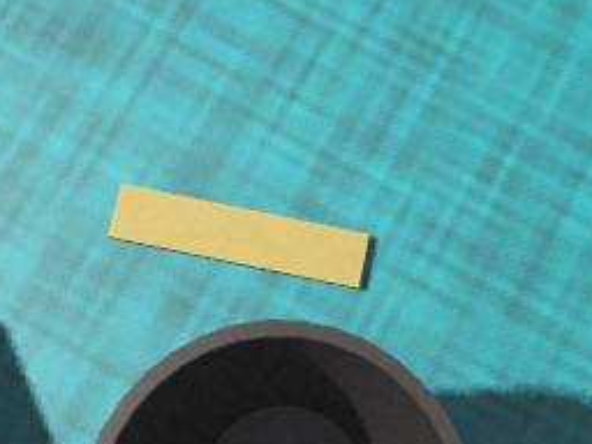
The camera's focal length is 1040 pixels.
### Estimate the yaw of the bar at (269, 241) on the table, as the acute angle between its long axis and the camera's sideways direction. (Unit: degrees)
12 degrees

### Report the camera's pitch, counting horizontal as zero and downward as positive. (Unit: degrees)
79 degrees

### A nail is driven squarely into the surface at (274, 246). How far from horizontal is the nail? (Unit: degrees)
90 degrees

